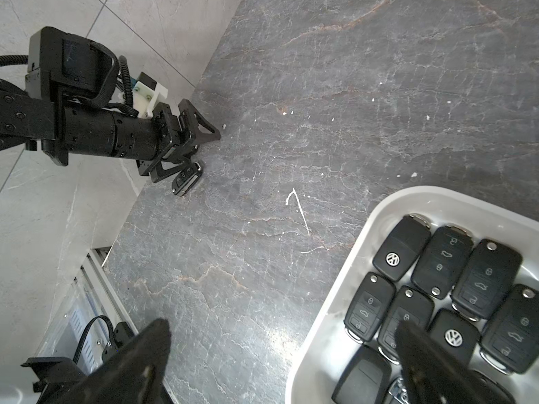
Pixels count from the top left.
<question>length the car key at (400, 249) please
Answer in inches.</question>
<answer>About 2.7 inches.</answer>
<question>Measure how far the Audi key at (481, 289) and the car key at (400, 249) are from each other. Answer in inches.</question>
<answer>About 2.7 inches.</answer>
